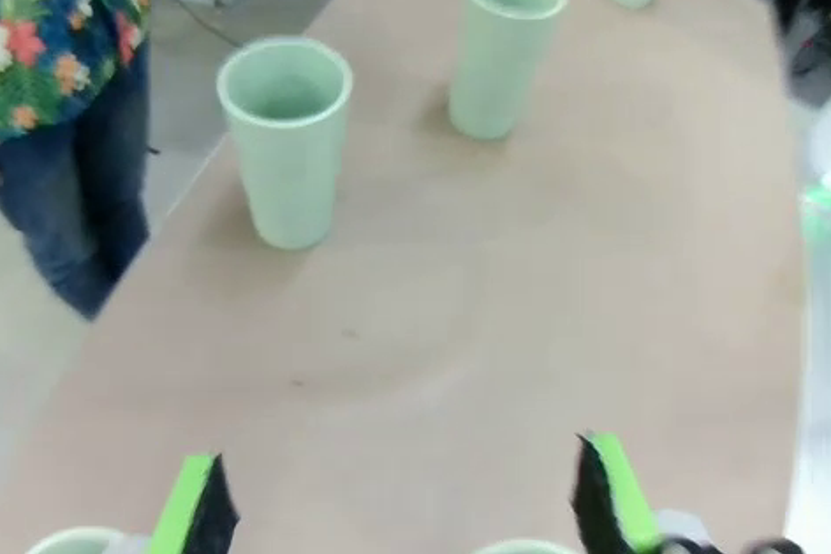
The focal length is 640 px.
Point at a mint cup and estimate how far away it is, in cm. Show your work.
Position in the image: (282, 87)
Opposite edges: (235, 143), (344, 143)
Span in the image = 344 - 235 = 109 px
Actual span ≈ 7.5 cm
Depth = focal length × actual span / span in the image = 640 × 7.5 / 109 = 44.0 cm
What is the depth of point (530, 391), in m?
0.470
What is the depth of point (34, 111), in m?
0.642
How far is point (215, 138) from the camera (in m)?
1.760
